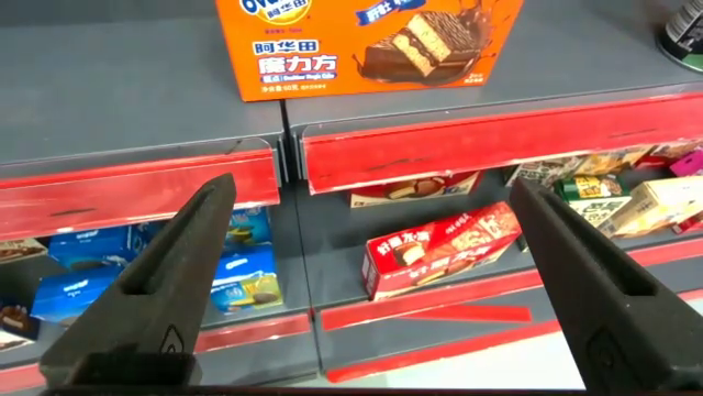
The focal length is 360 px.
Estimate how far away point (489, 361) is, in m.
1.004
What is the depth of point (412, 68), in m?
0.254
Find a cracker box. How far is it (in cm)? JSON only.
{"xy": [428, 252], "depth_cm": 53.5}
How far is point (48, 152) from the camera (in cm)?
22.1
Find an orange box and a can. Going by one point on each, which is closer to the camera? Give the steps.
Orange box: pixel (313, 47), depth: about 23.2 cm
Can: pixel (682, 33), depth: about 29.7 cm
Depths: 23.2 < 29.7
Answer: orange box
